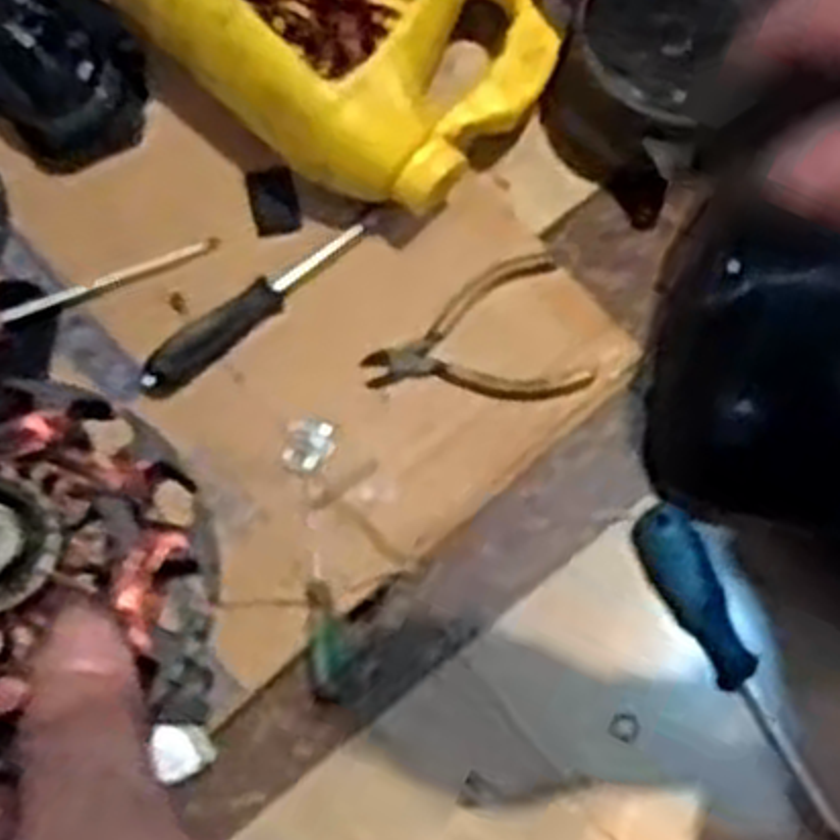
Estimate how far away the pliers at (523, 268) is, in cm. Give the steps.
Opposite edges: (360, 369), (598, 369)
Real span across the line of sight ≈ 12.4 cm
Span in pixels = 598 − 360 = 238 px
Focal length ≈ 1620 px
Depth = focal length × real span / span in pixels = 1620 × 12.4 / 238 = 84.4 cm
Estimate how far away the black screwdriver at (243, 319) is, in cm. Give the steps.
Opposite edges: (143, 394), (370, 216)
Real span across the line of sight ≈ 14.9 cm
Span in pixels = √((370 − 143)² + (394 − 216)²) = 288 px
Depth = focal length × real span / span in pixels = 1620 × 14.9 / 288 = 83.8 cm
